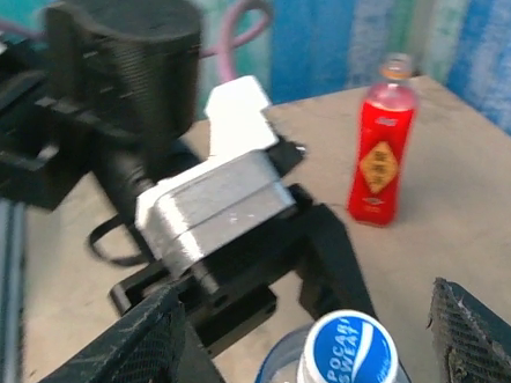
### Suppose a depth sensor's output is colored so far things are bright and near things are dark. Which of the cap at (350, 359) or the red bottle at (384, 162) shows up darker?
The cap

### If depth is the z coordinate along the optical axis, pointing away from the lens, is the depth of the red bottle at (384, 162) lower than that of the cap at (350, 359)?
No

### Of two statements, 'the cap at (350, 359) is left of the centre' and 'the cap at (350, 359) is right of the centre', which is false, the first or the second?
The first

### Sweeping your eyes across from the right edge, would the red bottle at (384, 162) be seen before or after the midpoint?
Before

